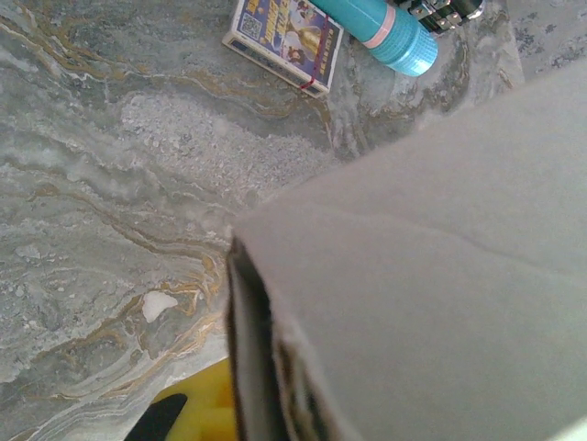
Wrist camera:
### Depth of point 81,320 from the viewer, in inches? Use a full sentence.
The camera sees point 81,320 at a depth of 8.1 in.

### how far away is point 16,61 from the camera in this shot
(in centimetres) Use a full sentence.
The camera is separated from point 16,61 by 18.8 cm.

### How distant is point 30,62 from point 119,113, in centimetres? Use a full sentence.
Point 119,113 and point 30,62 are 4.8 cm apart.

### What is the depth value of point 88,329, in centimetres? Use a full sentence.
The z-distance from the camera to point 88,329 is 20.7 cm.

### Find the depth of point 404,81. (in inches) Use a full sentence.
The estimated depth of point 404,81 from the camera is 14.5 in.

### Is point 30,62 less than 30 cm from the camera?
Yes

